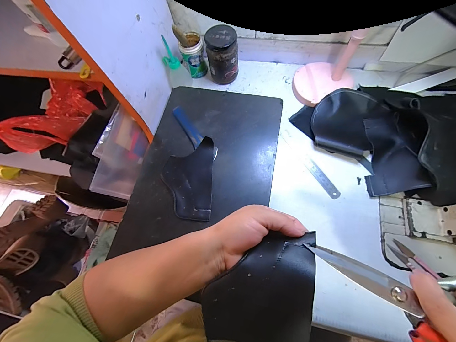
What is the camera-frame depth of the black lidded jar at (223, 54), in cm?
42.7
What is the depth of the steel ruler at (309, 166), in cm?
38.3
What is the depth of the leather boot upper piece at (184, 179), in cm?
35.9
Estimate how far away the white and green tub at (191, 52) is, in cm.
44.7
